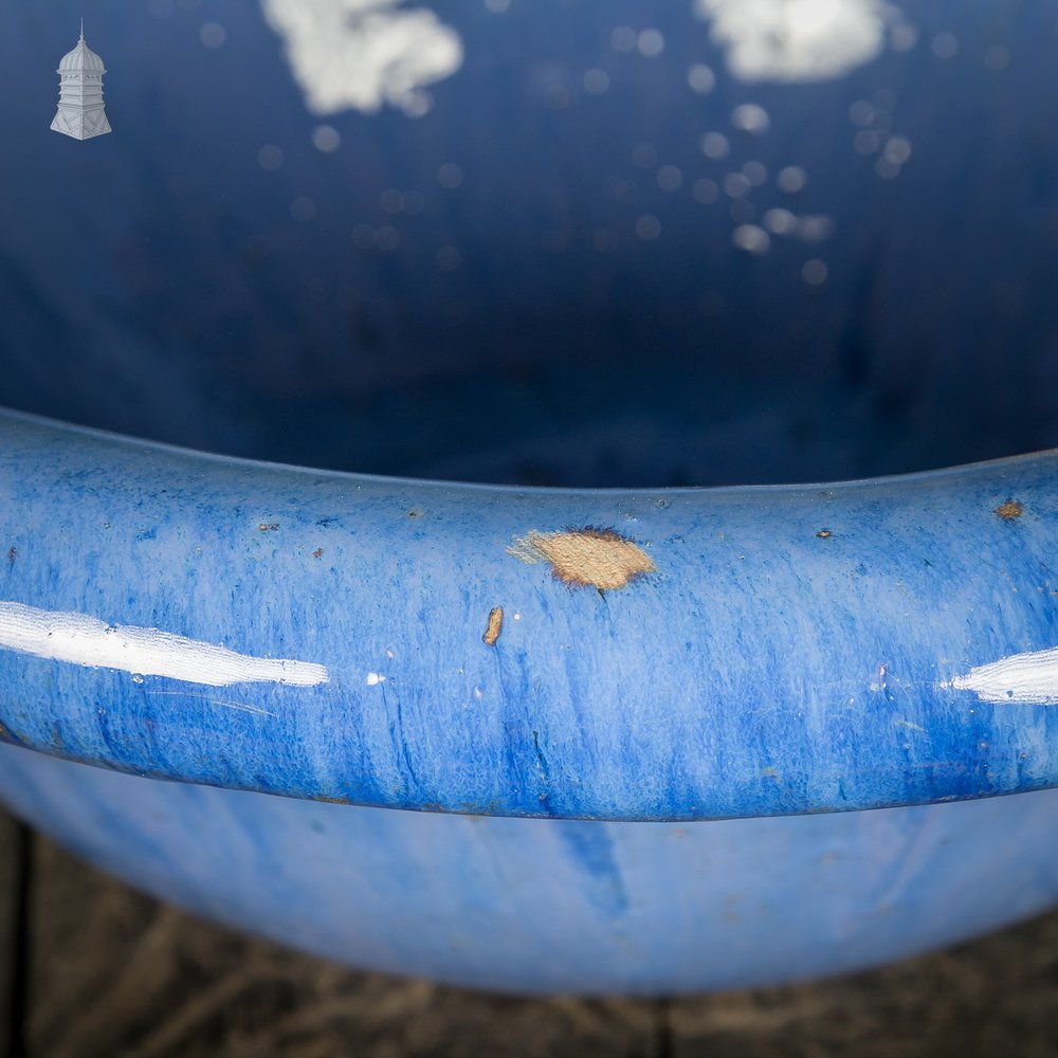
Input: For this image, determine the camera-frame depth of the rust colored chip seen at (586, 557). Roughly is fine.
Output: approximately 25 cm
